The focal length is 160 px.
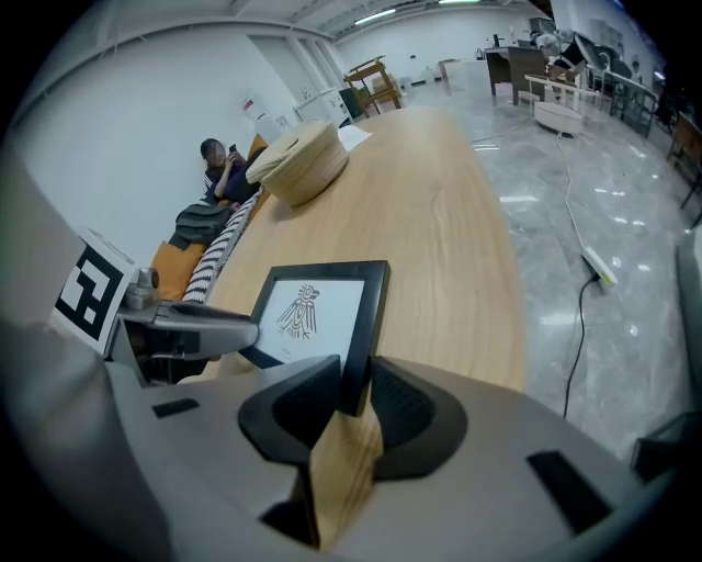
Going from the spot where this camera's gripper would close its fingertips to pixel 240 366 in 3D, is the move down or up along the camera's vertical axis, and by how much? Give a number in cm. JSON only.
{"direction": "down", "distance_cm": 5.8}

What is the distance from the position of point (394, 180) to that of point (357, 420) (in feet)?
0.828

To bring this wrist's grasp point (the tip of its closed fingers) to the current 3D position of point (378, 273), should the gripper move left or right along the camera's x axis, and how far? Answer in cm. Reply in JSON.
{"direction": "right", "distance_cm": 2.6}

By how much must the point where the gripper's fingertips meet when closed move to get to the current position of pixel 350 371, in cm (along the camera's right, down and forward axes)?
(0.3, 1.5, 0.2)

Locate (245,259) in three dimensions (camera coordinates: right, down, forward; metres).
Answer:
(-0.215, -0.032, 0.284)

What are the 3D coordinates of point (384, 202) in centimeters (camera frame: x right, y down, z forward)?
(3.3, -8.7, 18.3)

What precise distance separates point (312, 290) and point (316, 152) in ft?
0.746

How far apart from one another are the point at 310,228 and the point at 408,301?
0.170 m

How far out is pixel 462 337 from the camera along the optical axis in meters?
0.090

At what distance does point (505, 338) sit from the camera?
0.253ft

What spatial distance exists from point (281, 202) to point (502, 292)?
1.347 feet

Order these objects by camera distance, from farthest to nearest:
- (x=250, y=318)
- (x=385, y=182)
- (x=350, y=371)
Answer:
(x=385, y=182) > (x=250, y=318) > (x=350, y=371)

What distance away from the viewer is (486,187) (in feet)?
0.431

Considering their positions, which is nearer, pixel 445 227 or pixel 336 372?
pixel 336 372

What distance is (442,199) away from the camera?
5.84 inches

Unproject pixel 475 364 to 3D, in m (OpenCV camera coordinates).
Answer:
(0.072, 0.053, 0.079)

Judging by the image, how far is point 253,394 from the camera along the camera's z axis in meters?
0.054

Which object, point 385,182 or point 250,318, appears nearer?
point 250,318

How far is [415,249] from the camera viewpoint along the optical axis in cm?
13.6

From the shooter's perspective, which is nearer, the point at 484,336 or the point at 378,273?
the point at 484,336

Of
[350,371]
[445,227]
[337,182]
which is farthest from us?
[337,182]

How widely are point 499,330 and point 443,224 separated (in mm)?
97

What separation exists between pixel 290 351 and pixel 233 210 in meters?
1.283

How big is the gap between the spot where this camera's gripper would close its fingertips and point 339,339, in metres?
0.015

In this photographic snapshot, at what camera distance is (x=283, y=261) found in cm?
21.4

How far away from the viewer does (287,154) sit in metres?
0.214

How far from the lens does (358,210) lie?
197 mm
